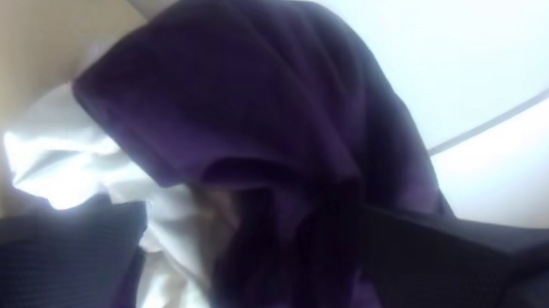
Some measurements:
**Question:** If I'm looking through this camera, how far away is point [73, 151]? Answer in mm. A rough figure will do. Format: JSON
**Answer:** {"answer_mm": 119}

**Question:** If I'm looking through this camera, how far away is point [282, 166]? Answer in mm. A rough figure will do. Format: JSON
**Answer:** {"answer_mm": 109}

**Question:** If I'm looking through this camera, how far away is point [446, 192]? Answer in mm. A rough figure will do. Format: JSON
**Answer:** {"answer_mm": 726}

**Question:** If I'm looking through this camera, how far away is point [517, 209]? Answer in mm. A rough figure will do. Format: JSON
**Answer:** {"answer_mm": 738}

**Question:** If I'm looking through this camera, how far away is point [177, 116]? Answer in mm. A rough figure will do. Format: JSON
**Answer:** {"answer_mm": 102}

